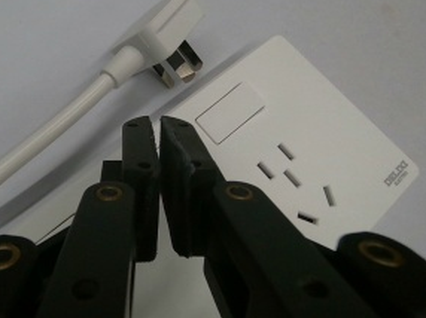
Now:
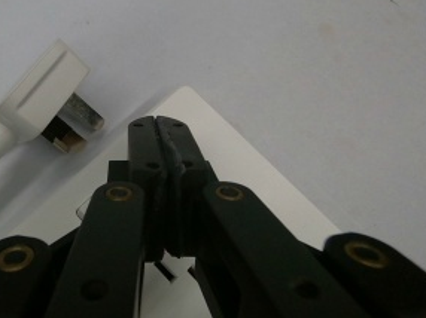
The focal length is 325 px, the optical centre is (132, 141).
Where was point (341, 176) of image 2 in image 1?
[400, 130]
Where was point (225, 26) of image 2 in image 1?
out of view
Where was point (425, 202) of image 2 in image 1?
out of view
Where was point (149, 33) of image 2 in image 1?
[236, 0]
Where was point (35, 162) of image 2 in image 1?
[142, 94]
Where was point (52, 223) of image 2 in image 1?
hidden
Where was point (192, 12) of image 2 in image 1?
out of view
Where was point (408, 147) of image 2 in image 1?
out of view
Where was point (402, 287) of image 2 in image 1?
on the gripper
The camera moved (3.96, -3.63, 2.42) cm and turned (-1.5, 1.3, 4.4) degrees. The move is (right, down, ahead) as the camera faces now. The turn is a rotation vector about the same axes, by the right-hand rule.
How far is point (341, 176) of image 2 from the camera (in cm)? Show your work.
Same point in image 1: (400, 130)
Lens distortion: small
Corrected for the turn = (400, 130) rotated by (1.5, -1.3, -4.4) degrees = (386, 102)
Disparity in y = 102 - 176 = -74 px
Pixels from centre = 102 - 141 = -39 px
Depth = (focal length × move down - pixels from centre × move ahead) / disparity = (325 × (-3.63) - (-39) × 2.42) / (-74) = (-1179.75 - (-94.38)) / (-74) = -1085.37 / (-74) = 14.7 cm
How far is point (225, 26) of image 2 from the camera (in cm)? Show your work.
Same point in image 1: out of view, so can't triangulate
Estimated depth ≈ 16.1 cm
